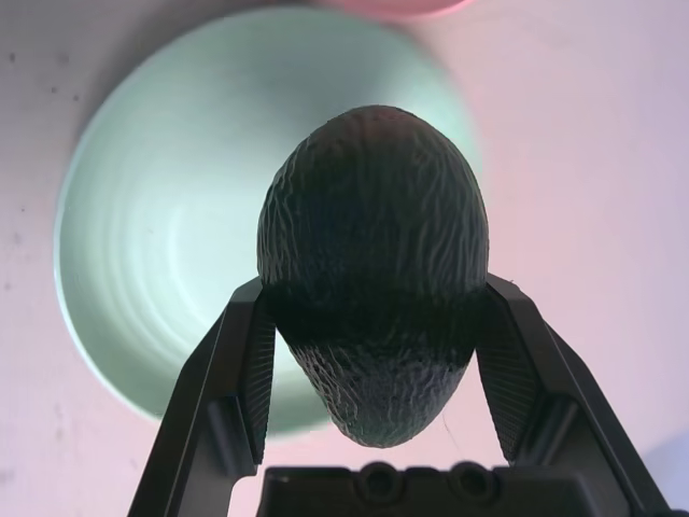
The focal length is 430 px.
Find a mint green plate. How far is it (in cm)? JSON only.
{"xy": [163, 247], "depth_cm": 16.5}
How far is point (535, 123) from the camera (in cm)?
21.6
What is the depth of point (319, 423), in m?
0.212
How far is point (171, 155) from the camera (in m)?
0.154
